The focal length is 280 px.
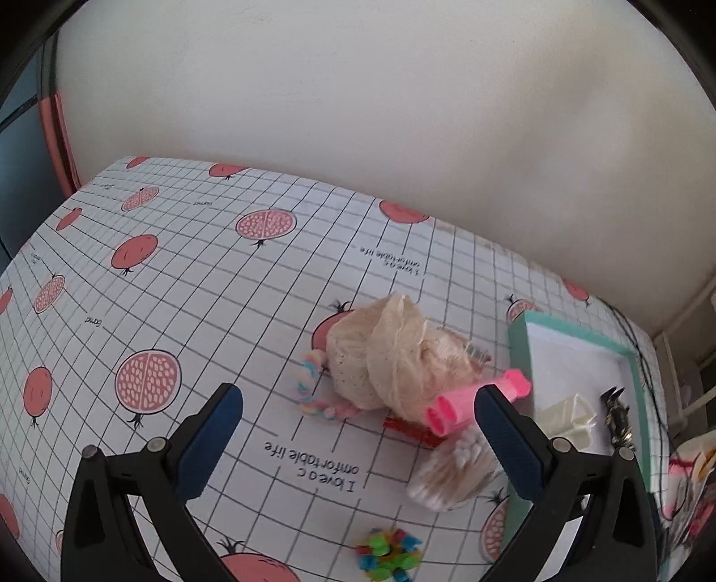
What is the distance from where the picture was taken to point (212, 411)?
7.8cm

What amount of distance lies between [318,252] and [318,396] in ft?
0.496

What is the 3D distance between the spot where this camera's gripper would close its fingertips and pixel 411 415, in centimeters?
4.9

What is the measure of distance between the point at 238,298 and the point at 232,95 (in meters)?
0.390

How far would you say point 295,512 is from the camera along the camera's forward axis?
14.1 centimetres

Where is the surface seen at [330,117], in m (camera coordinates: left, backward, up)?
(0.039, -0.337, 0.283)

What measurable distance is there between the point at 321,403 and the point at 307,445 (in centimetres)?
3.3

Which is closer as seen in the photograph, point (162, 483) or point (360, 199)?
point (162, 483)

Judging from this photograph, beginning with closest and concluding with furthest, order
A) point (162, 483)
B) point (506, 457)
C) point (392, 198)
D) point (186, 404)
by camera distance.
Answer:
point (162, 483), point (506, 457), point (186, 404), point (392, 198)

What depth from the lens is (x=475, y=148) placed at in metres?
0.305

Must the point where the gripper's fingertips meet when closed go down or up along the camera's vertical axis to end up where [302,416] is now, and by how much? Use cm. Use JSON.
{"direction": "down", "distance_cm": 4.2}

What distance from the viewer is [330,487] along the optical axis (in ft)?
0.509

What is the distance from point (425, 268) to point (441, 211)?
0.537 feet

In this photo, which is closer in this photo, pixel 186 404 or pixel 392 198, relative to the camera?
pixel 186 404

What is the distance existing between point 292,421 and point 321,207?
0.839 ft

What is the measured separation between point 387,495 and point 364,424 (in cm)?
5.6

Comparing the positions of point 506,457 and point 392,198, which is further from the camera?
point 392,198

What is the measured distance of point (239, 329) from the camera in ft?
0.706

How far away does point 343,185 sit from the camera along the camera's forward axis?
1.369 ft

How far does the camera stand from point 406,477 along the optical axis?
0.165 metres

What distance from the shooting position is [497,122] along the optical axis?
265 mm

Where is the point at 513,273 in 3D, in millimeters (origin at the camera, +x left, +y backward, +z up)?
(-199, -311, 44)

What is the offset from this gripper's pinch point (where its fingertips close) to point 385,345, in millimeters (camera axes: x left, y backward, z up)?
(-17, -29, 13)

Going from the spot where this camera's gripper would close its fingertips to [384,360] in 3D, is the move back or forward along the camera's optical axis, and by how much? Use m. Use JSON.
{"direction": "forward", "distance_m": 0.028}

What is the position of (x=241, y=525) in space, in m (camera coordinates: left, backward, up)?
(0.077, -0.127, -0.144)

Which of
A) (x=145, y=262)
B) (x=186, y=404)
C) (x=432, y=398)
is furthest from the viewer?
(x=145, y=262)

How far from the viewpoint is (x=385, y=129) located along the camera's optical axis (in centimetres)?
33.0
